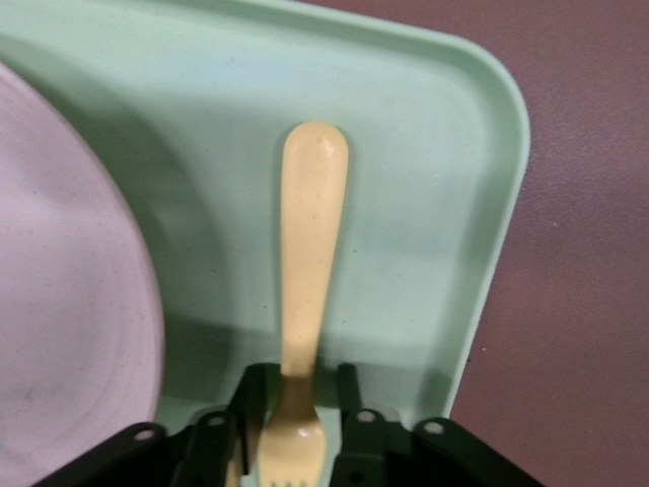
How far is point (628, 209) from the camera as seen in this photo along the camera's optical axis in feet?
0.46

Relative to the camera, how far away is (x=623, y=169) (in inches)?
5.39

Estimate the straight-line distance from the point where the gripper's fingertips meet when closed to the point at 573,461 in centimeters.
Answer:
11.9

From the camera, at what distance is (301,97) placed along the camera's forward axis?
5.19 inches

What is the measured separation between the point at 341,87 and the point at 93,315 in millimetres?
125

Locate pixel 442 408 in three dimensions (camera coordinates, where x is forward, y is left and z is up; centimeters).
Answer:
(15.1, -4.5, -6.3)

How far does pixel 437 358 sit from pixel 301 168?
89mm

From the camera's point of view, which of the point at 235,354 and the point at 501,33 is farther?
the point at 235,354

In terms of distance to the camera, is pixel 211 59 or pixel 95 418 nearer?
pixel 211 59

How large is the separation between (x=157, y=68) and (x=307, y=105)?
0.05 m

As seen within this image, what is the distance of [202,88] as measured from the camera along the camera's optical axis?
5.19 inches

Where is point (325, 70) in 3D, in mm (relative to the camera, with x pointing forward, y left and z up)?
(130, 1, 58)

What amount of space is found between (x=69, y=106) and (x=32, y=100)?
1.3cm

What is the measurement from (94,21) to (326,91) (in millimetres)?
79

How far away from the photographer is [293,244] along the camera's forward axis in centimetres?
13.3

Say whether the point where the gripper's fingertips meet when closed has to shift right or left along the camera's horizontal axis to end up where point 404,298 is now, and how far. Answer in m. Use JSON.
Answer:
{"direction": "right", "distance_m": 0.040}

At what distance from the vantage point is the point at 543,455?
0.16 m

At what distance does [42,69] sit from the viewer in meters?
0.13

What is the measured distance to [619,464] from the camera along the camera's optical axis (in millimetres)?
164

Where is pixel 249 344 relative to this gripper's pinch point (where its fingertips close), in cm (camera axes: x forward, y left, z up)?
(-1.1, 1.9, 2.1)

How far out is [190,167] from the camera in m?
0.14

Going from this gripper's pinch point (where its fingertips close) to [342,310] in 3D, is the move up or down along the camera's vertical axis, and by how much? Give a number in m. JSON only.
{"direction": "up", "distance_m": 0.035}

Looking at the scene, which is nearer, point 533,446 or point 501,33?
point 501,33

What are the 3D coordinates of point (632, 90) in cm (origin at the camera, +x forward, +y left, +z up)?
(13.1, -10.3, 5.2)

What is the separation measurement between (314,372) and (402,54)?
0.12 metres
